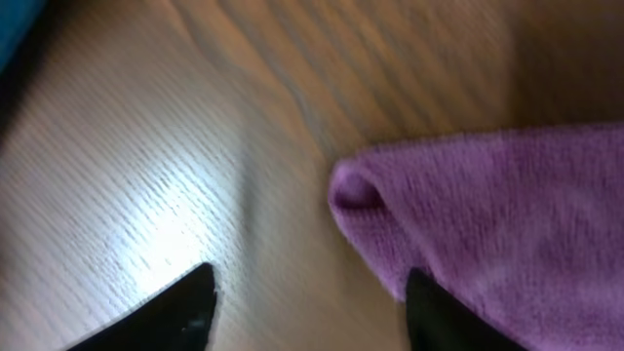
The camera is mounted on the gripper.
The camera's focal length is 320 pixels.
sideways and up-down end effector shift to the purple cloth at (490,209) (metres; positive means right and up): +0.079, +0.001
end effector to the purple cloth axial (metres): 0.047
